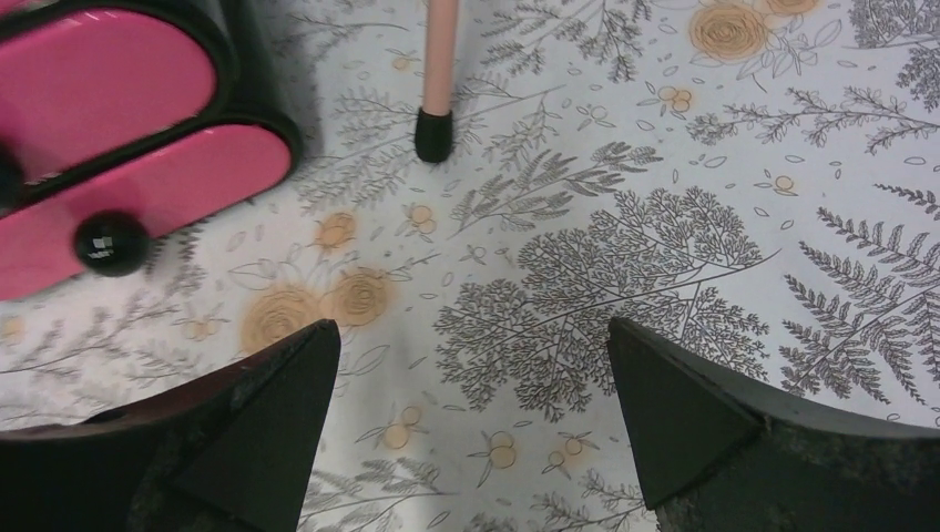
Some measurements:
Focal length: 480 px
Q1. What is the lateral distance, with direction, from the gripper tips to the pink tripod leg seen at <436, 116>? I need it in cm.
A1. Close to 1.8 cm left.

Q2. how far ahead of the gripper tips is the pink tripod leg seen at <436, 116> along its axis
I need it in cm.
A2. About 12.1 cm.

